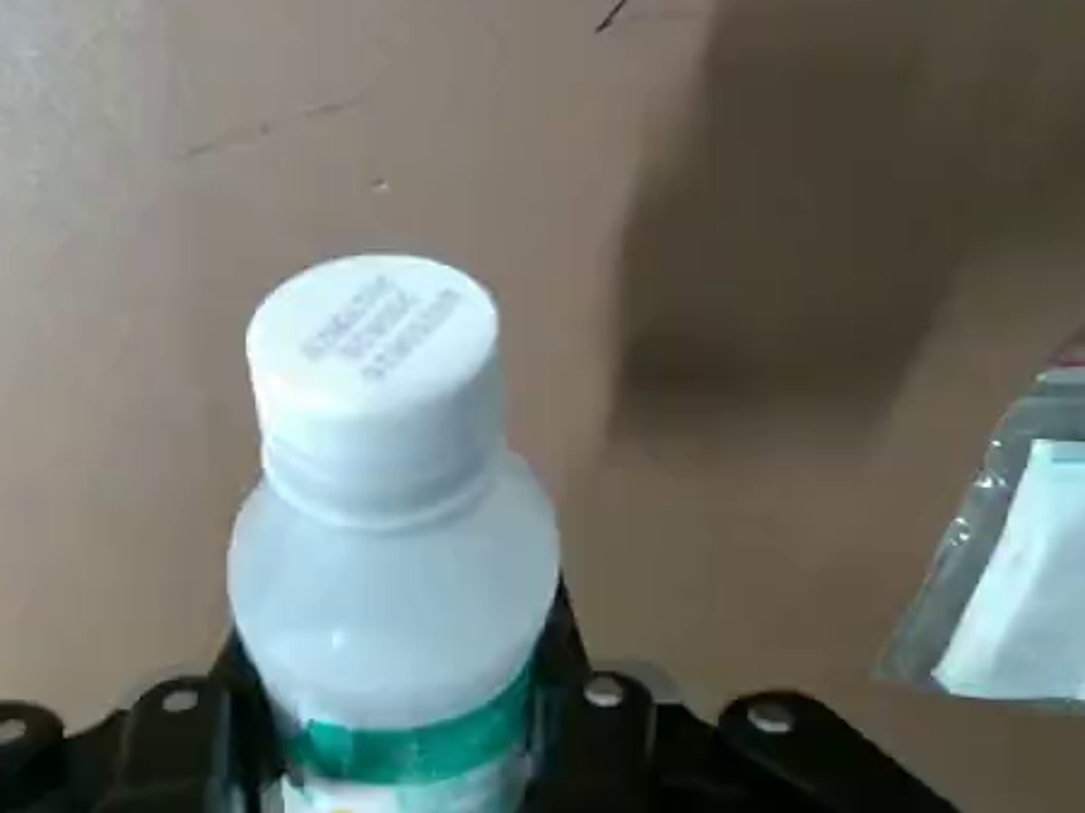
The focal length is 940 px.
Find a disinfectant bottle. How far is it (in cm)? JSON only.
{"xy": [396, 541], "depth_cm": 10.6}
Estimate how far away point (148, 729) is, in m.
0.102
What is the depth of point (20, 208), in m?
0.198
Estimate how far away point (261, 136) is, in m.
0.181
